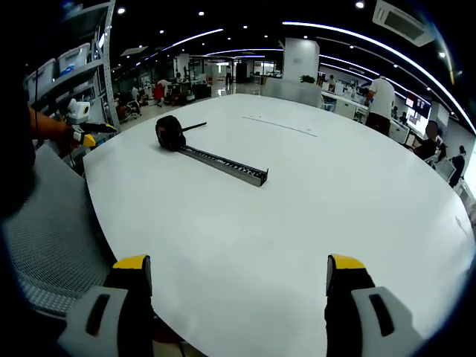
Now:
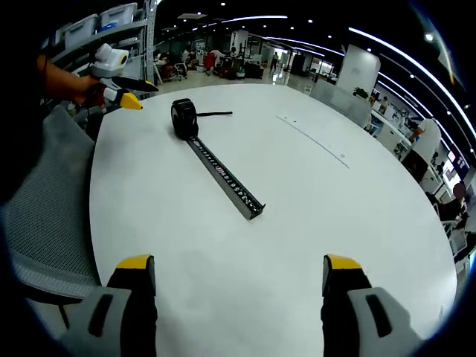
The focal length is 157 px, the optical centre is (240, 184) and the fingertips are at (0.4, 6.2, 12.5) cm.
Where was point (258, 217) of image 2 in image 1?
[265, 182]
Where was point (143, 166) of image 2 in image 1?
[146, 178]
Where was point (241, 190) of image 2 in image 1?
[244, 168]
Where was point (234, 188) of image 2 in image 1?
[238, 168]
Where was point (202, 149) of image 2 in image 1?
[196, 152]
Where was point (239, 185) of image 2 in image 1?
[240, 165]
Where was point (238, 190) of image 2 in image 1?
[241, 168]
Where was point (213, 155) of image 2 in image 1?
[208, 153]
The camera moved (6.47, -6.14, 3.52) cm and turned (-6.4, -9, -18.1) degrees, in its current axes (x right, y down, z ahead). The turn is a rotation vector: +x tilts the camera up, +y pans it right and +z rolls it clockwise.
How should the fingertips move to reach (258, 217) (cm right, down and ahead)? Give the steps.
Match in image 1: (265, 182)
Lens distortion: small
Corrected for the turn = (265, 182) rotated by (6.4, 9, 18.1) degrees = (293, 176)
Shift in y = 176 - 217 = -41 px
Pixels from centre = 176 - 184 = -8 px
Depth = (focal length * move down - pixels from centre * move ahead) / shift = (157 * (-6.14) - (-8) * 3.52) / (-41) = (-963.98 - (-28.16)) / (-41) = -935.82 / (-41) = 22.8 cm
Right of the camera = (x - centre x) * depth / focal length = (258 - 240) * 22.8 / 157 = 2.6 cm
Down from the camera = (y - centre y) * depth / focal length = (217 - 184) * 22.8 / 157 = 4.8 cm
From the fingertips = (right, down, depth) - fingertips = (2.6, 4.8, 22.8) - (0.4, 6.2, 12.5) = (2.2, -1.4, 10.3) cm
Would closing now pinch that exact spot? no
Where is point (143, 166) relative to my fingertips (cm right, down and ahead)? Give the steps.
Match in image 1: (146, 178)
Lens distortion: too large to triangulate
Depth by eye ≈ 27.3 cm
Right of the camera ≈ -19.6 cm
Down from the camera ≈ -3.5 cm
From the fingertips = (right, down, depth) - fingertips = (-19.6, -3.5, 27.3) - (0.4, 6.2, 12.5) = (-20.0, -9.7, 14.8) cm
Would closing now pinch that exact spot? no
